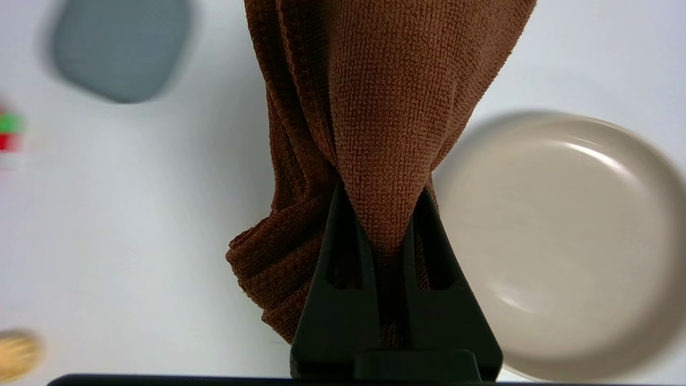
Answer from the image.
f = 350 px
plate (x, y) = column 563, row 236
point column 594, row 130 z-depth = 11.6 inches
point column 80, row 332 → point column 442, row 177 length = 14.5 inches
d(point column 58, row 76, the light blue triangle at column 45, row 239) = not found
